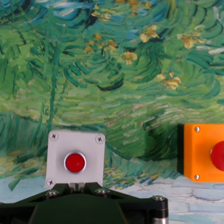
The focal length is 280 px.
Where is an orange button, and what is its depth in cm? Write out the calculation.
Position in the image: (214, 152)
Endpoints: (214, 124), (214, 181)
Size in pixels = 181 − 124 = 57 px
True size ≈ 7.8 cm
Distance from the camera = focal length × true size / size in pixels = 280 × 7.8 / 57 = 38.3 cm
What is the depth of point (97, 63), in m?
0.45
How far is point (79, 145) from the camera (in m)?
0.36
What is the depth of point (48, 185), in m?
0.36
